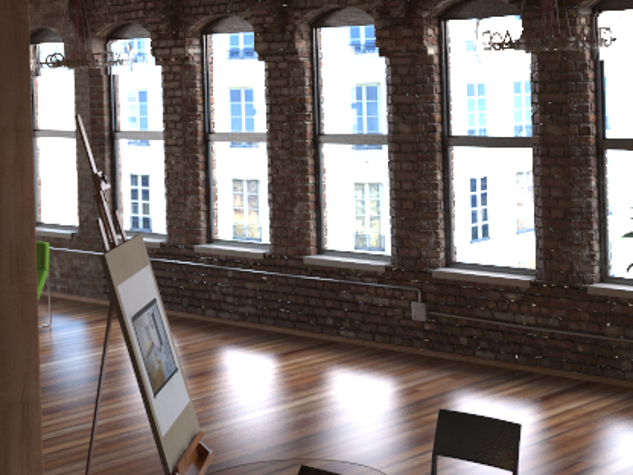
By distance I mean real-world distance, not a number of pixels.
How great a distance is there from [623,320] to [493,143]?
5.71 feet

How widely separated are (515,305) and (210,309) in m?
3.55

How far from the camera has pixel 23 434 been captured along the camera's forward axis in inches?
261

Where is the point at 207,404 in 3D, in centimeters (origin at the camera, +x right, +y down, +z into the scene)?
(-75, 114, 965)

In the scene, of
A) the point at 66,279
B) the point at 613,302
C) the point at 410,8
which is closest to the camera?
the point at 613,302

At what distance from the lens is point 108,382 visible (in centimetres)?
1045

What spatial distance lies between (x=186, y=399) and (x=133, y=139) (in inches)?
297

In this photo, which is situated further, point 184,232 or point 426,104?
point 184,232

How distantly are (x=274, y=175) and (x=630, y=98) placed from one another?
3.63m

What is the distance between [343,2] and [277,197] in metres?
1.90

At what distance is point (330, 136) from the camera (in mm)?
11647

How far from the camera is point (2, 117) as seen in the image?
6399 millimetres

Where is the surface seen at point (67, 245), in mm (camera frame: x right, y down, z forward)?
(-2581, 70, 14339)

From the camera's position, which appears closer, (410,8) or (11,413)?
(11,413)

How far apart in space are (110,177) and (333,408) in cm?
536

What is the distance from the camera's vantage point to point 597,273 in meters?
9.80

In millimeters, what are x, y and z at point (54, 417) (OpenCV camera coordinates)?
(-1768, 1202, 9473)

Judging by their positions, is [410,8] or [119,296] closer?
[119,296]

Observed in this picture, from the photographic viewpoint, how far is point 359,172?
1147cm

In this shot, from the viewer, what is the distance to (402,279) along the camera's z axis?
11.0 meters

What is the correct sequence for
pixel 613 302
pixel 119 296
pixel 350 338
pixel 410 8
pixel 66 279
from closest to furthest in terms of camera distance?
pixel 119 296
pixel 613 302
pixel 410 8
pixel 350 338
pixel 66 279

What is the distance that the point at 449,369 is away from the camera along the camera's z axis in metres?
10.4

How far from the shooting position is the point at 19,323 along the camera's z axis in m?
6.56
